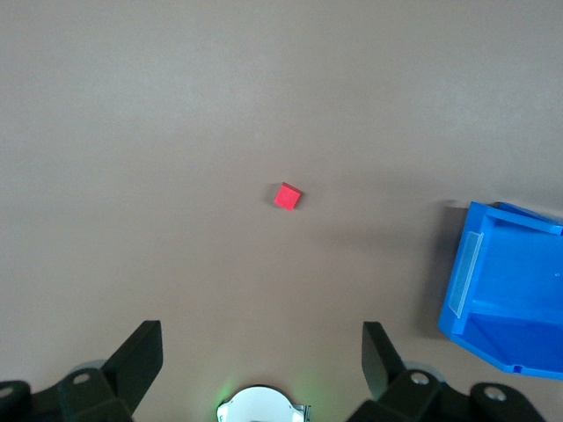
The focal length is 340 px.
depth from camera for the red cube at <287, 196>
24.2 in
depth from camera for the spot at <127, 302>
27.8 in
depth from camera for the spot at <131, 239>
26.4 in
